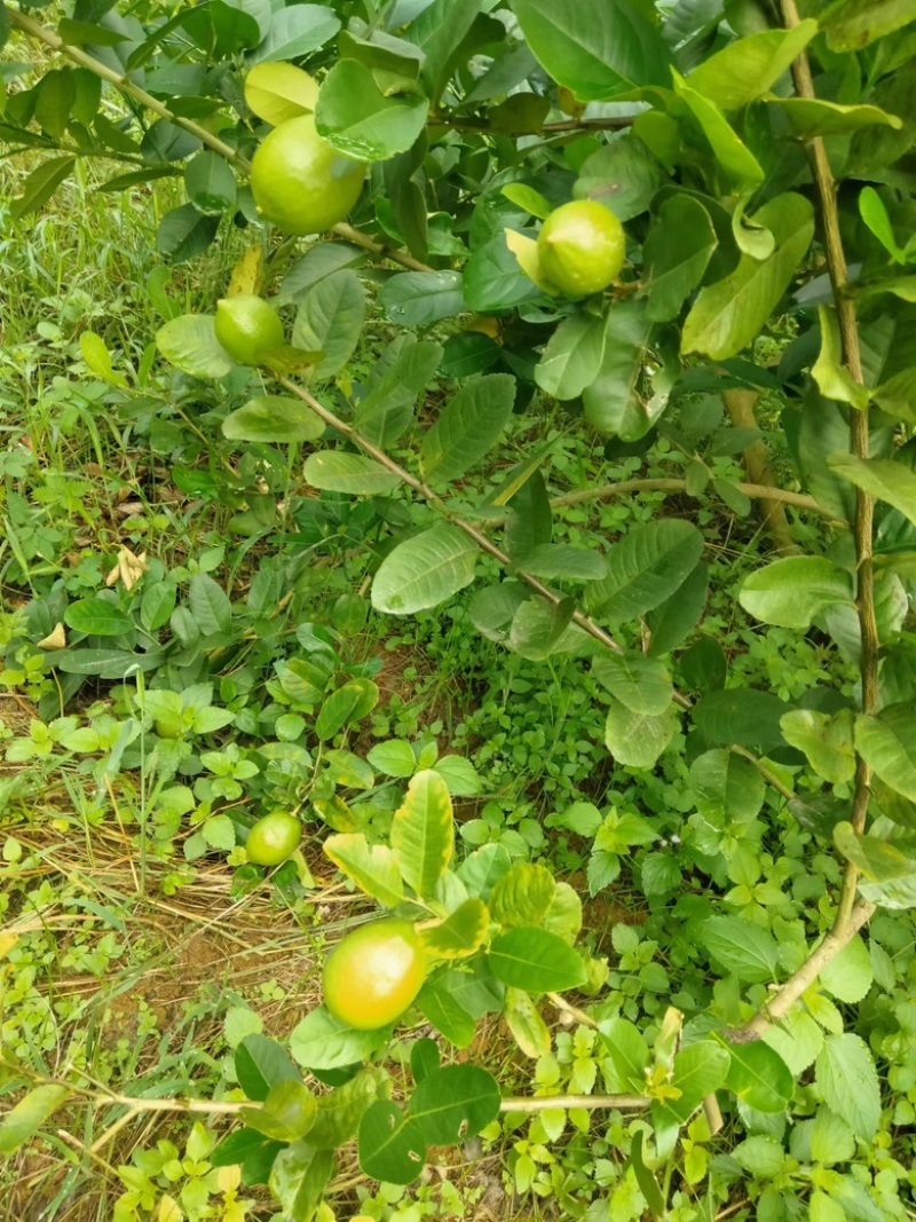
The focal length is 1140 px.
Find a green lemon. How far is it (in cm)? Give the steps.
Pixel: (303, 180)
Edges: (271, 132), (334, 223)
Size in pixels = sqrt((334 - 271)^2 + (223 - 132)^2) = 111 px
Real size: about 5.2 cm
Depth = focal length * real size / size in pixels = 1140 * 5.2 / 111 = 53.4 cm
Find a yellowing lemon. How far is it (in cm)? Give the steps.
Pixel: (376, 974)
Edges: (341, 1022), (410, 924)
Size in pixels = sqrt((410 - 341)^2 + (1022 - 924)^2) = 120 px
Real size: about 5.5 cm
Depth = focal length * real size / size in pixels = 1140 * 5.5 / 120 = 52.2 cm
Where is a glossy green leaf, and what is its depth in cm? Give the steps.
Pixel: (751, 284)
Edges: (702, 352), (808, 202)
Size in pixels = sqrt((808 - 702)^2 + (352 - 202)^2) = 184 px
Real size: about 8.2 cm
Depth = focal length * real size / size in pixels = 1140 * 8.2 / 184 = 50.8 cm
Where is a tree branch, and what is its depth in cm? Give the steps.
Pixel: (862, 601)
Edges: (760, 1034), (797, 7)
Size in pixels = sqrt((797 - 760)^2 + (1034 - 7)^2) = 1028 px
Real size: about 55.6 cm
Depth = focal length * real size / size in pixels = 1140 * 55.6 / 1028 = 61.7 cm
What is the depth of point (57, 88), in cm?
77.0
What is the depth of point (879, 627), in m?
0.643
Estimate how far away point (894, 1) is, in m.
0.459
